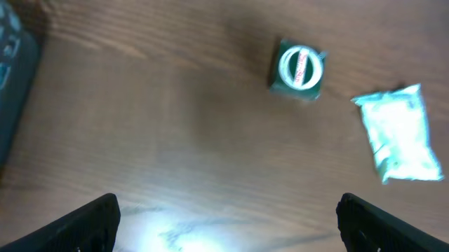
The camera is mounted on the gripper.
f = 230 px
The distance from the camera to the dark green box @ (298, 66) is 11.4 in.
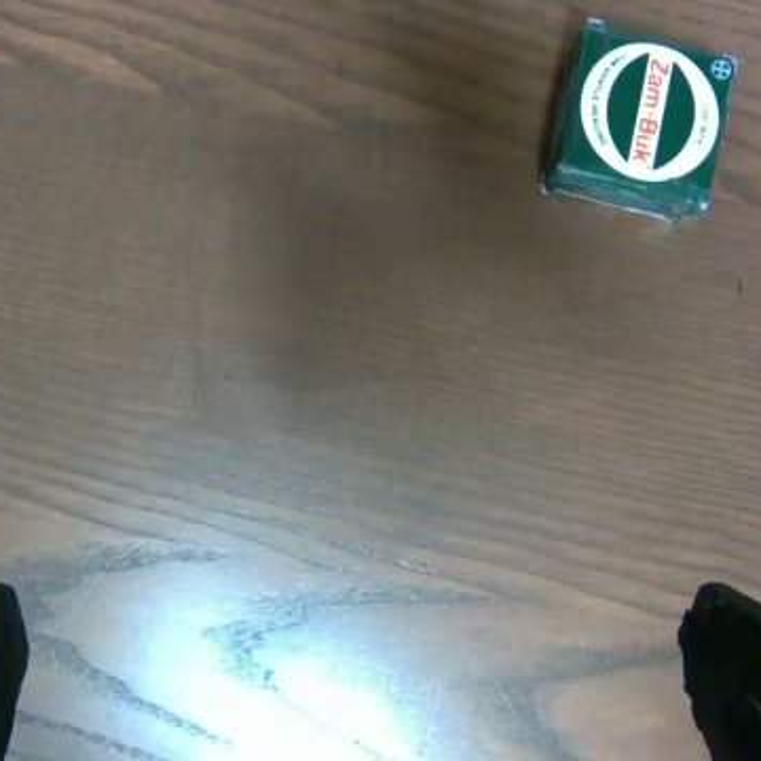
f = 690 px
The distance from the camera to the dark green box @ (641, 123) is 10.5 in.
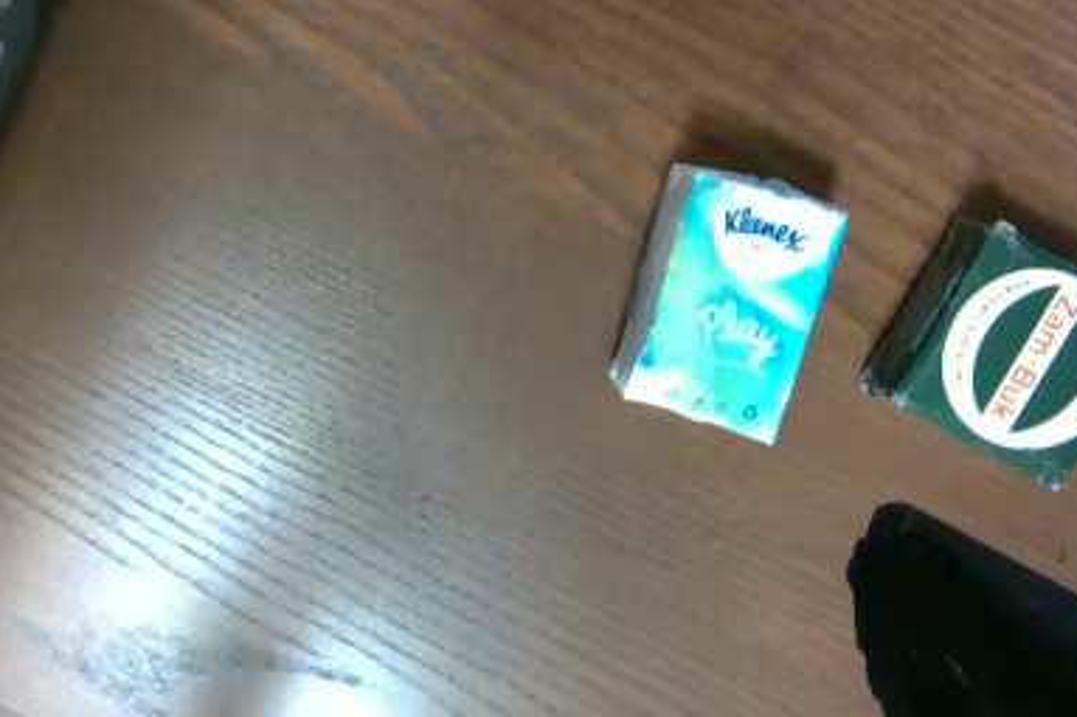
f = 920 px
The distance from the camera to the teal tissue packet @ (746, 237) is 10.8 in.
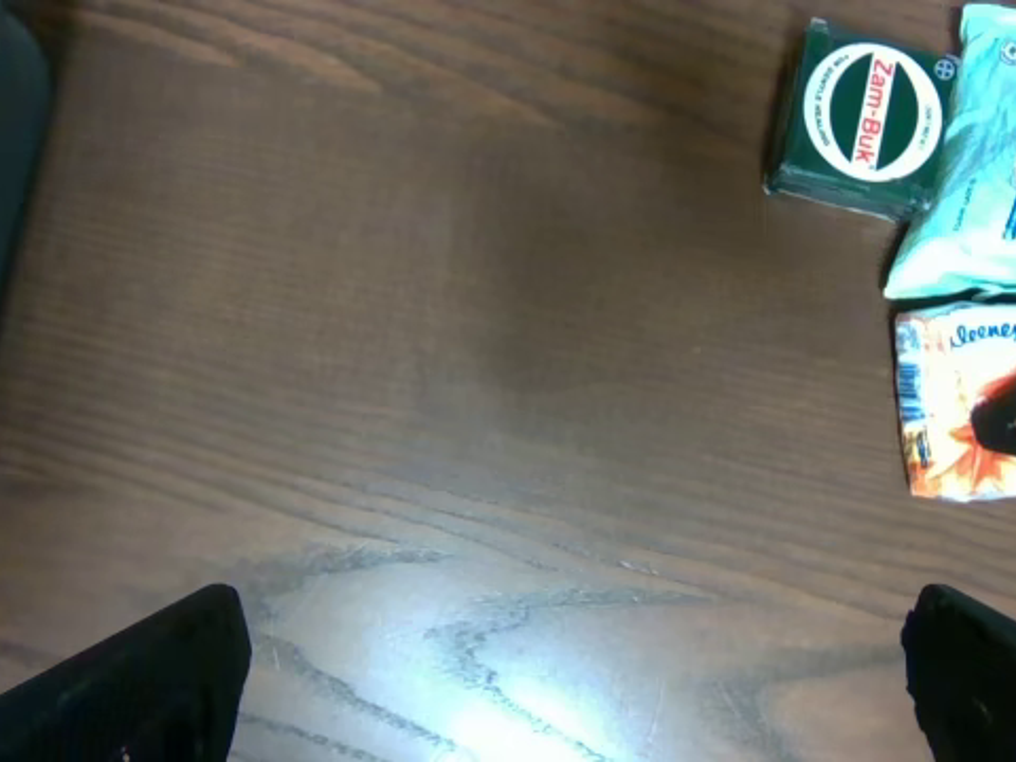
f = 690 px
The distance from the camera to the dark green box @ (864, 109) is 10.5 in.
